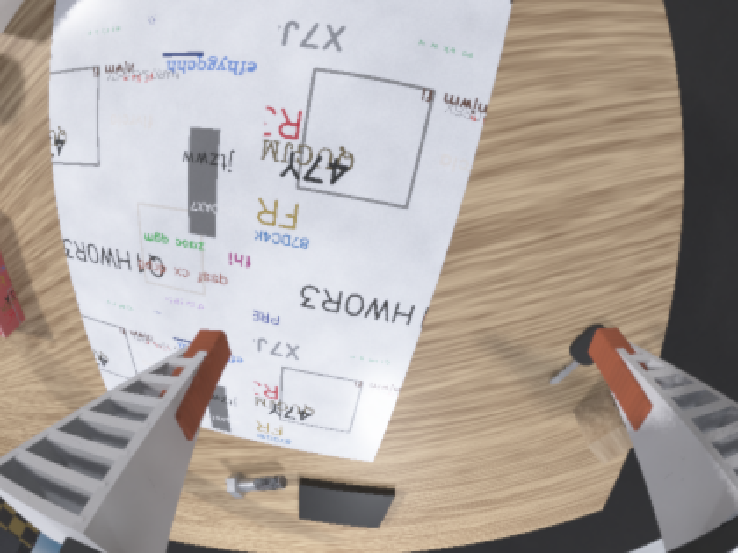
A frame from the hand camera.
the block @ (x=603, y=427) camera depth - 0.180 m
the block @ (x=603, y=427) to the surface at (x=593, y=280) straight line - 0.099 m
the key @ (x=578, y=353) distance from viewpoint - 0.179 m
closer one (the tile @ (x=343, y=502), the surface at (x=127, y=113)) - the surface at (x=127, y=113)
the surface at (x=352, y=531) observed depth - 0.310 m
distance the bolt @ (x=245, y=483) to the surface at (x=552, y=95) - 0.319 m
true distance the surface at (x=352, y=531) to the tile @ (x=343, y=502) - 0.089 m
